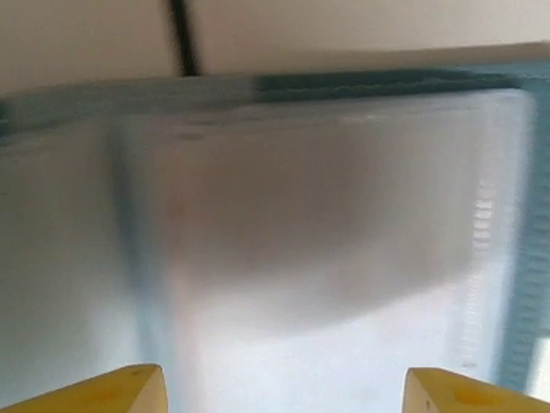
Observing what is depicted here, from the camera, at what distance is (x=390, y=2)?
9.7 centimetres

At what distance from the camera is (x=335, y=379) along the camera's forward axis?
12.2cm

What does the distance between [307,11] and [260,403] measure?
0.08m

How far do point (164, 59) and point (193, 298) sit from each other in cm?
4.5

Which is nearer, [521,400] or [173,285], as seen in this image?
[521,400]

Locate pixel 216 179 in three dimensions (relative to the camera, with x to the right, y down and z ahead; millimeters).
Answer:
(-10, -5, 104)

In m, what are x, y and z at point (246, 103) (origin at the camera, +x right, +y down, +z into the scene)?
(-0.005, -0.018, 0.101)

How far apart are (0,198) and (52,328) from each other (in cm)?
2.9

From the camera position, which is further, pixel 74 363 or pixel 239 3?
pixel 74 363

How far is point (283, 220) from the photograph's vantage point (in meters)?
0.11

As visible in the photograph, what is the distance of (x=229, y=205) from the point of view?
0.345ft

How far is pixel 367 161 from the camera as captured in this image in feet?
0.34

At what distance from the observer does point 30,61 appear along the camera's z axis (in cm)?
9.5

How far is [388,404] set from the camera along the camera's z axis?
0.13m

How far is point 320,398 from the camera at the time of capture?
0.12 meters

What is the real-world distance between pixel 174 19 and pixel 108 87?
0.02 m

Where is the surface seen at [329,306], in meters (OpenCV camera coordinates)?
(0.011, 0.019, 0.114)

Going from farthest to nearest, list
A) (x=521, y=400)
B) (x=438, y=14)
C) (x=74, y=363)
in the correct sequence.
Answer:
(x=74, y=363), (x=438, y=14), (x=521, y=400)

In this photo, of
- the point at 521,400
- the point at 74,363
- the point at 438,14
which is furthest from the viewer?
the point at 74,363

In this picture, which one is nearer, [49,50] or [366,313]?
[49,50]

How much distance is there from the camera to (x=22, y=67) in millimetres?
95

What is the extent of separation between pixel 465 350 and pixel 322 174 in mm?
53

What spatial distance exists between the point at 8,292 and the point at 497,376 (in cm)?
10.5
